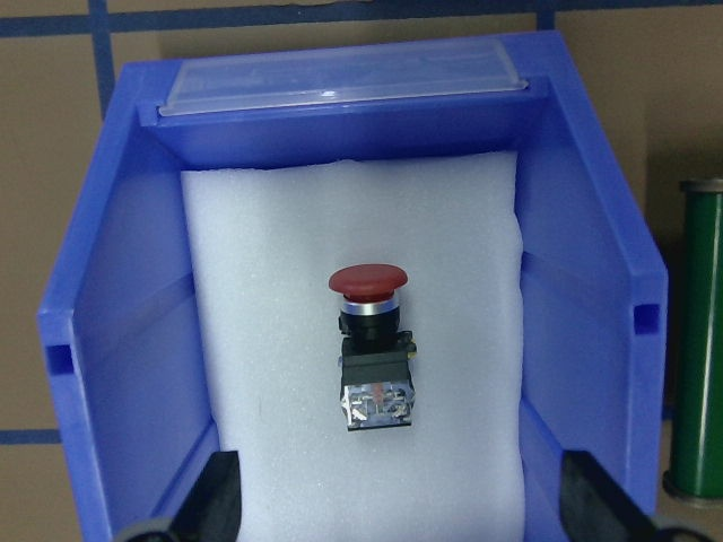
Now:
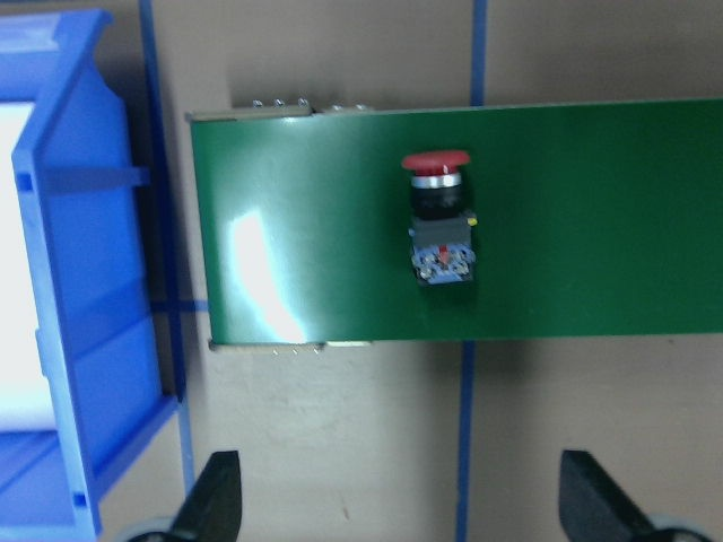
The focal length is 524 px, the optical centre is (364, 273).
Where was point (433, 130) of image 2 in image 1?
out of view
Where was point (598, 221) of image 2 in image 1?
out of view
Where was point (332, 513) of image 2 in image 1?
out of view
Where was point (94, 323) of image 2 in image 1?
hidden
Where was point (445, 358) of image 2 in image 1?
out of view
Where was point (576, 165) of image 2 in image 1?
out of view
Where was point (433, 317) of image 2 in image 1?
out of view
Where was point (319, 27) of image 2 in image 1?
out of view
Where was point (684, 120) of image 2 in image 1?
out of view
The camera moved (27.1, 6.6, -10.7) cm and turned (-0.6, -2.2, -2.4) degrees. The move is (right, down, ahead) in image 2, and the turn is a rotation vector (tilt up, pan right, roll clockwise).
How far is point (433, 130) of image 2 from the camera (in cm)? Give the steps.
Match in image 1: out of view, so can't triangulate
Depth ≈ 32.5 cm
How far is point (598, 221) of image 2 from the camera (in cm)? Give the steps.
Match in image 1: out of view, so can't triangulate
Depth ≈ 33.5 cm
